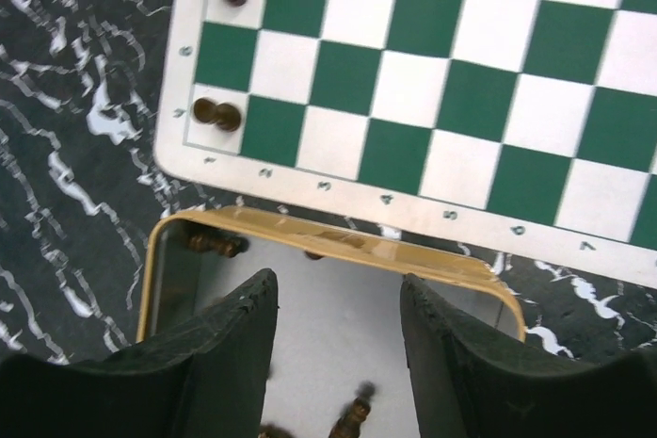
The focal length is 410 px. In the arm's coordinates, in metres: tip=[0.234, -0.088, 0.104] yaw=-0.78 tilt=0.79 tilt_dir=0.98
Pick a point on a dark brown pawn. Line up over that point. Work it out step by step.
Dark brown pawn: pixel (211, 113)
Where the gripper would land: (354, 260)
Offset right in the image ≈ -0.080 m
Offset up in the image ≈ 0.073 m
Image right, in the arm's axes = (cos(yaw), sin(yaw)) = (cos(-0.78), sin(-0.78)) = (0.711, -0.703)
Image up, in the arm's axes = (-sin(yaw), cos(yaw)) = (0.703, 0.711)
Move = offset right × image right + offset up × image up = -0.080 × (0.711, -0.703) + 0.073 × (0.703, 0.711) = (-0.006, 0.108) m
Goal = tip + move = (0.234, -0.088) + (-0.006, 0.108) = (0.228, 0.020) m
Distance to move = √((-0.006)² + 0.108²) = 0.108 m
Lined up already (within 0.02 m)? 0.108 ≥ 0.02, so no
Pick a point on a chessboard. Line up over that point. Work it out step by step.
Chessboard: pixel (524, 127)
Where the gripper would land: (354, 260)
Offset right in the image ≈ 0.082 m
Offset up in the image ≈ 0.065 m
Image right, in the arm's axes = (cos(yaw), sin(yaw)) = (cos(-0.78), sin(-0.78)) = (0.711, -0.703)
Image up, in the arm's axes = (-sin(yaw), cos(yaw)) = (0.703, 0.711)
Move = offset right × image right + offset up × image up = 0.082 × (0.711, -0.703) + 0.065 × (0.703, 0.711) = (0.104, -0.011) m
Goal = tip + move = (0.234, -0.088) + (0.104, -0.011) = (0.338, -0.099) m
Distance to move = √(0.104² + (-0.011)²) = 0.105 m
Lined up already (within 0.02 m)? 0.105 ≥ 0.02, so no
